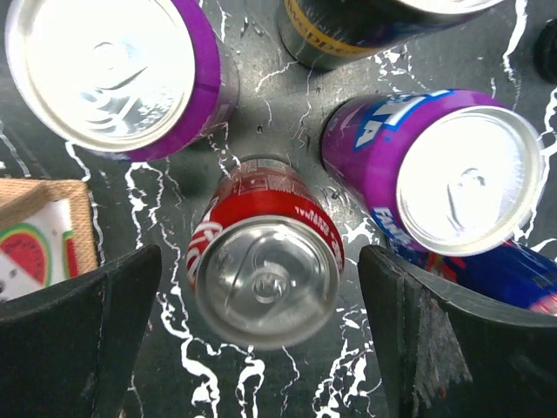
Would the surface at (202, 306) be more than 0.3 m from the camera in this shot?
no
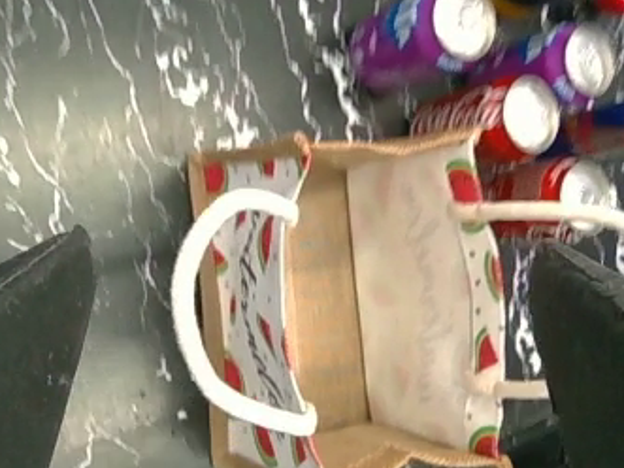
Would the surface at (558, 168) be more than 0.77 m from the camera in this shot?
no
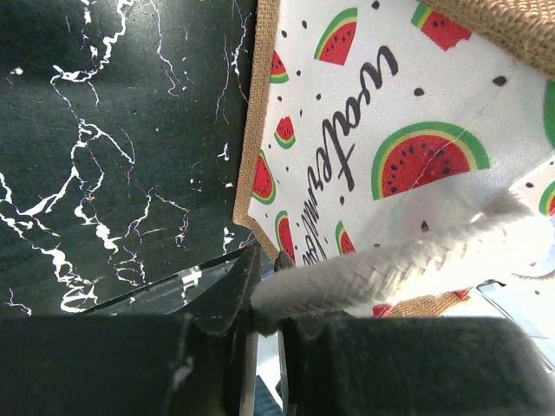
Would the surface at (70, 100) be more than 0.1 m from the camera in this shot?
yes
